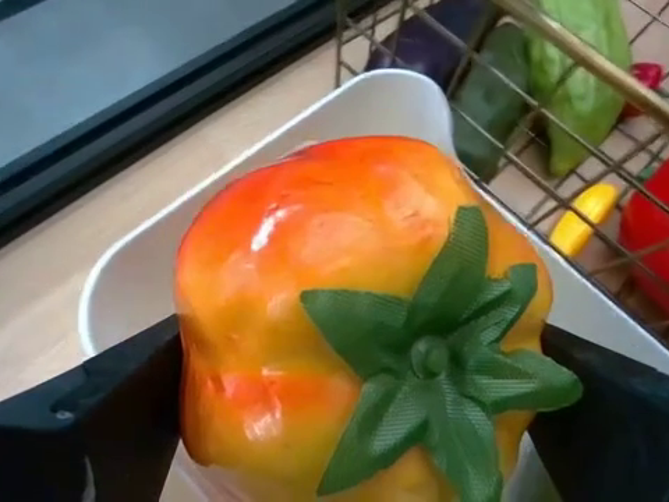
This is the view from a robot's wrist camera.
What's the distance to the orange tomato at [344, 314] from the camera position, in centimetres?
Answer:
Roughly 6.2 cm from the viewpoint.
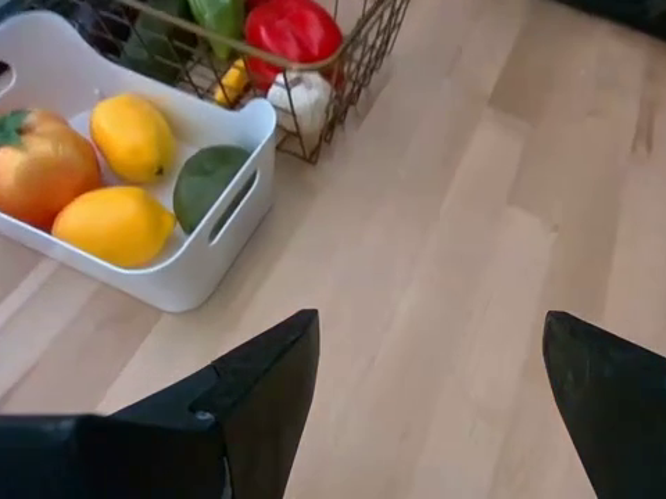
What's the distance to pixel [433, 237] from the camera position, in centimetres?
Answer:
Roughly 34.2 cm from the viewpoint.
